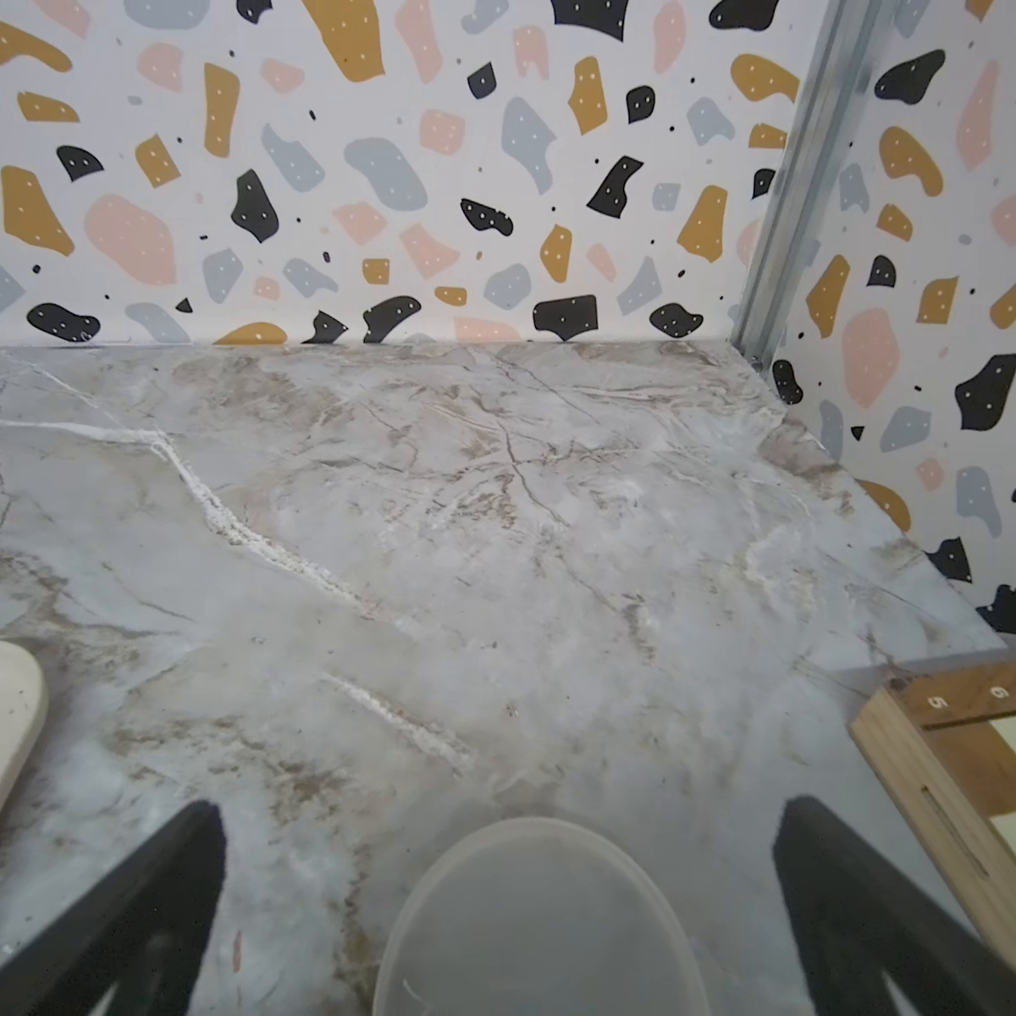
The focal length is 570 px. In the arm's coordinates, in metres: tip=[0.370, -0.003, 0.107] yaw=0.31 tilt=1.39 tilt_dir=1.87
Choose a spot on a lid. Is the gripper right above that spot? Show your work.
Lid: pixel (535, 925)
Spot straight below the gripper: (487, 1006)
Gap right in the image: about 0.013 m
Gap up in the image: about 0.018 m
Image right, in the arm's axes = (cos(yaw), sin(yaw)) = (cos(0.31), sin(0.31)) = (0.952, 0.305)
Image up, in the arm's axes = (-sin(yaw), cos(yaw)) = (-0.305, 0.952)
Move = gap right * image right + gap up * image up = 0.013 * (0.952, 0.305) + 0.018 * (-0.305, 0.952) = (0.007, 0.021) m
Goal = tip + move = (0.370, -0.003) + (0.007, 0.021) = (0.377, 0.018) m
Length of the move = sqrt(0.007^2 + 0.021^2) = 0.022 m
Lined up (within 0.02 m)? 0.022 >= 0.02, so no
